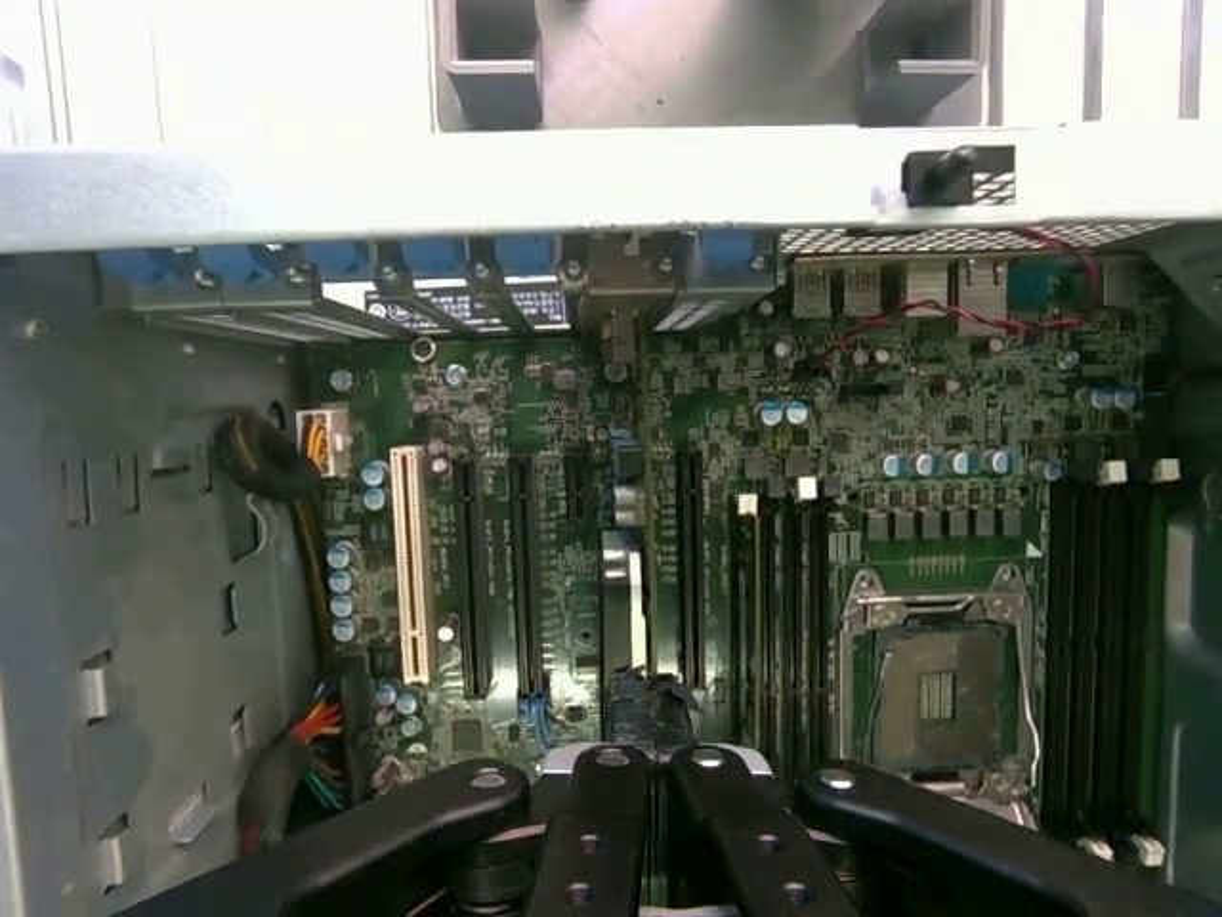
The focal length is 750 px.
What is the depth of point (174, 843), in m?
0.189
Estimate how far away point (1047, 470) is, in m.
0.278
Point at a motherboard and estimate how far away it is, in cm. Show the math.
Location: (837, 505)
Edges: (328, 553), (1153, 546)
Span in pixels = √((1153 − 328)² + (553 − 546)²) = 825 px
Real span ≈ 31.1 cm
Depth = focal length × real span ÷ span in pixels = 750 × 31.1 ÷ 825 = 28.3 cm
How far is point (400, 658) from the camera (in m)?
0.281
